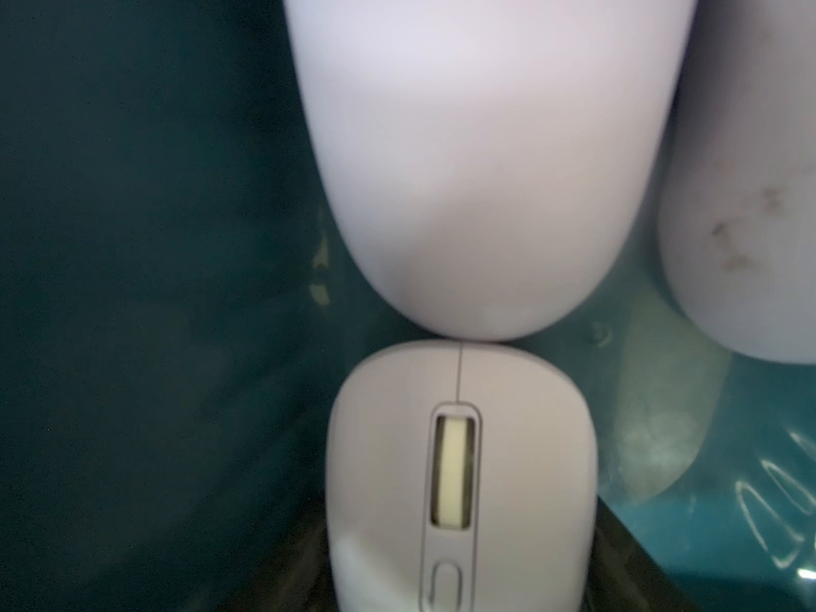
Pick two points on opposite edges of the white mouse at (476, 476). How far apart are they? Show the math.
Physical size ≈ 5.5 cm
Opposite edges: (326, 476), (596, 476)
Apparent size = 596 - 326 = 270 px
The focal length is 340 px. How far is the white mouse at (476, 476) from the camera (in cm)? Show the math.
Distance = focal length · physical size / apparent size = 340 · 5.5 / 270 = 6.9 cm
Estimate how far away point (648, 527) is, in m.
0.094
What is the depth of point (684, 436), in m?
0.086
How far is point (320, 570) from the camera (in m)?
0.078
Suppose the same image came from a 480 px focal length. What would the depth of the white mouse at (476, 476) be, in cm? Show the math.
Distance = focal length · physical size / apparent size = 480 · 5.5 / 270 = 9.8 cm
